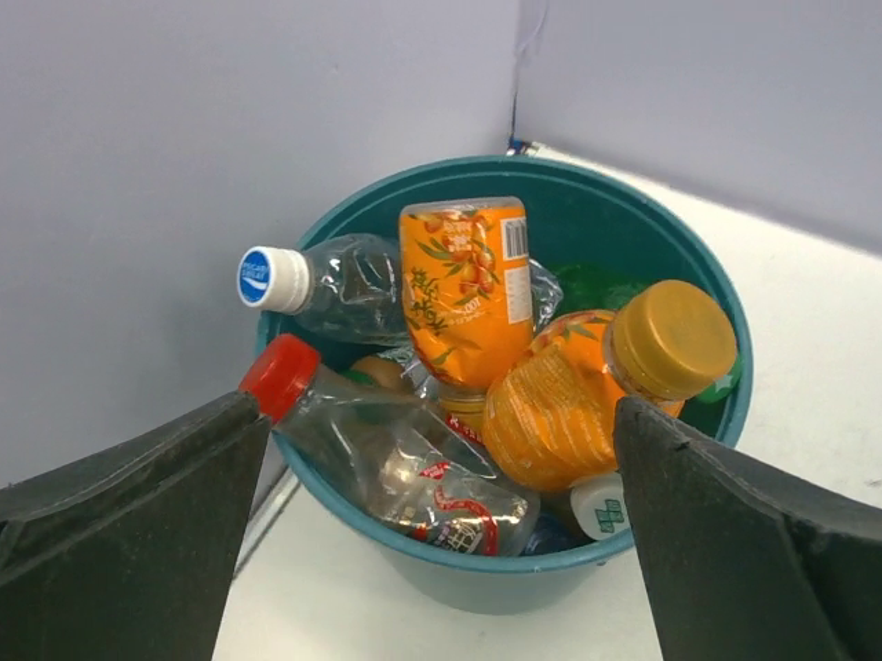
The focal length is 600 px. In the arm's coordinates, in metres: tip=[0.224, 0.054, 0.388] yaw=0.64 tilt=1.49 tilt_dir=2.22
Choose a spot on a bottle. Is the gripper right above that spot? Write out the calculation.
Bottle: at (421, 478)
Spot straight below the gripper: (453, 555)
Gap right in the picture ≈ -0.015 m
Gap up in the picture ≈ 0.030 m
Picture right, in the arm's axes = (cos(yaw), sin(yaw)) = (cos(0.64), sin(0.64)) = (0.802, 0.597)
Picture up, in the arm's axes = (-sin(yaw), cos(yaw)) = (-0.597, 0.802)
Move = gap right × picture right + gap up × picture up = -0.015 × (0.802, 0.597) + 0.030 × (-0.597, 0.802) = (-0.030, 0.015) m
Goal = tip + move = (0.224, 0.054) + (-0.030, 0.015) = (0.194, 0.069) m
Distance to move = √((-0.030)² + 0.015²) = 0.034 m
Lined up (within 0.02 m)? 0.034 ≥ 0.02, so no
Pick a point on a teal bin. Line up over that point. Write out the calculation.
Teal bin: at (598, 223)
Spot straight below the gripper: (453, 555)
Gap right in the picture ≈ 0.086 m
Gap up in the picture ≈ 0.196 m
Picture right, in the arm's axes = (cos(yaw), sin(yaw)) = (cos(0.64), sin(0.64)) = (0.802, 0.597)
Picture up, in the arm's axes = (-sin(yaw), cos(yaw)) = (-0.597, 0.802)
Move = gap right × picture right + gap up × picture up = 0.086 × (0.802, 0.597) + 0.196 × (-0.597, 0.802) = (-0.048, 0.209) m
Goal = tip + move = (0.224, 0.054) + (-0.048, 0.209) = (0.176, 0.263) m
Distance to move = √((-0.048)² + 0.209²) = 0.214 m
Lined up already (within 0.02 m)? 0.214 ≥ 0.02, so no
